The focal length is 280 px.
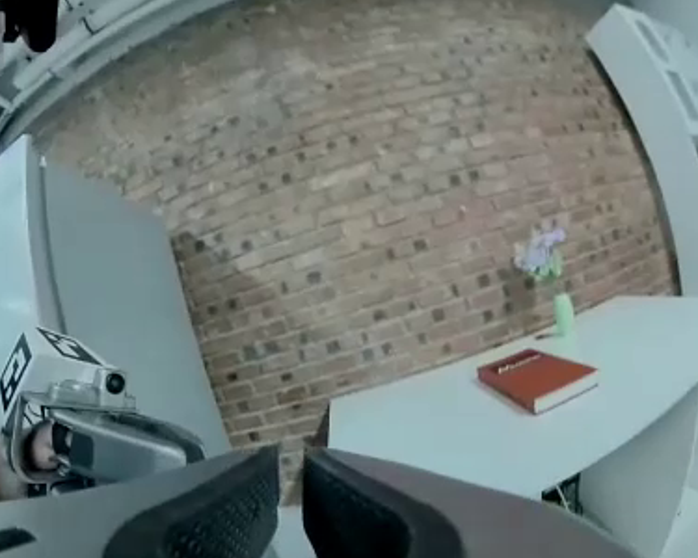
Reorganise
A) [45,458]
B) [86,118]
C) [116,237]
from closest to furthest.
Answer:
[45,458] → [116,237] → [86,118]

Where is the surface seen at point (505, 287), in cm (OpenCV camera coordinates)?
(59.0, 2.3, 103.0)

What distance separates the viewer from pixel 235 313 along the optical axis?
0.939 m

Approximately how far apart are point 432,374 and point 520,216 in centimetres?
69.2

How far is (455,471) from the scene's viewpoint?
0.432 metres

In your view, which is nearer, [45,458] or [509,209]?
[45,458]

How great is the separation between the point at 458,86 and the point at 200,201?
1157mm

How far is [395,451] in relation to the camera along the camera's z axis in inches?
21.50

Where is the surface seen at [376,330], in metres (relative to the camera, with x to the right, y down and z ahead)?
(0.100, 0.178, 0.979)

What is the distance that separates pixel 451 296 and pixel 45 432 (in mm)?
1072

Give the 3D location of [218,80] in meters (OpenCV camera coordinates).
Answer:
(-0.514, -0.877, 0.996)

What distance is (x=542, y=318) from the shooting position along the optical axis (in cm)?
103.7

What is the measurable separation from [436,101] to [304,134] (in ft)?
1.806

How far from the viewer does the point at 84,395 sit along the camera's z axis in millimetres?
138

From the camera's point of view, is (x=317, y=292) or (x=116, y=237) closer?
(x=116, y=237)

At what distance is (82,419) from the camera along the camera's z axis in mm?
107

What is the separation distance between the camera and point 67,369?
5.37 inches

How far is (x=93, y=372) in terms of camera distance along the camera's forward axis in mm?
157

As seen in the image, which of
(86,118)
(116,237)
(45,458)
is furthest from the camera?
(86,118)

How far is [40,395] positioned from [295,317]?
0.851m

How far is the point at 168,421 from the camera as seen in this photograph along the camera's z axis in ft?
1.813

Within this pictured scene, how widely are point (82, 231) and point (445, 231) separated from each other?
1.094 meters
